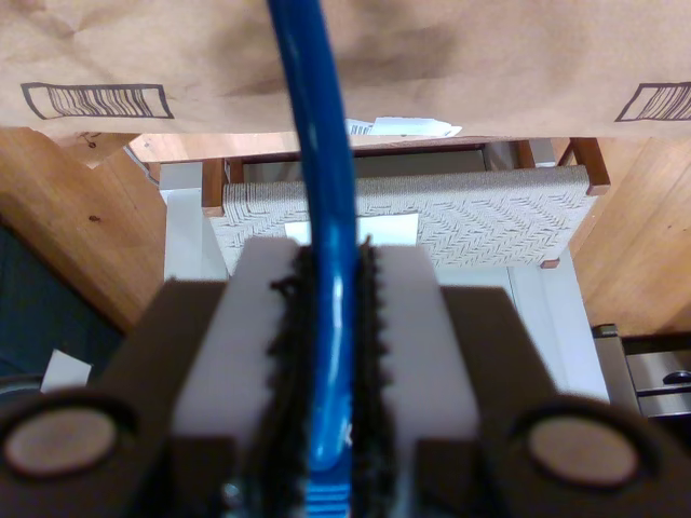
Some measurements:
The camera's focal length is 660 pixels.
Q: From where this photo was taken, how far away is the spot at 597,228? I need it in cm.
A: 230.1 centimetres.
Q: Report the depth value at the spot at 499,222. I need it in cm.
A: Approximately 153.3 centimetres.
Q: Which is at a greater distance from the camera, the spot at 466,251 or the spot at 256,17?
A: The spot at 466,251, by depth.
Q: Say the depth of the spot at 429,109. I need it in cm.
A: The spot at 429,109 sits about 39.4 centimetres away.
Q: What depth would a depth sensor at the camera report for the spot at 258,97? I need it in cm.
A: Somewhere near 37.5 centimetres.
